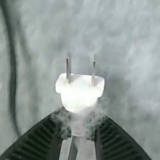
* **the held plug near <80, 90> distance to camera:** 11.0 centimetres
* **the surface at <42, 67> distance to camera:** 14.3 centimetres
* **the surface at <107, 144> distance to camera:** 9.7 centimetres
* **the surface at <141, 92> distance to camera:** 13.9 centimetres
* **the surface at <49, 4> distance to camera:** 12.4 centimetres
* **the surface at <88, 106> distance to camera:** 11.1 centimetres
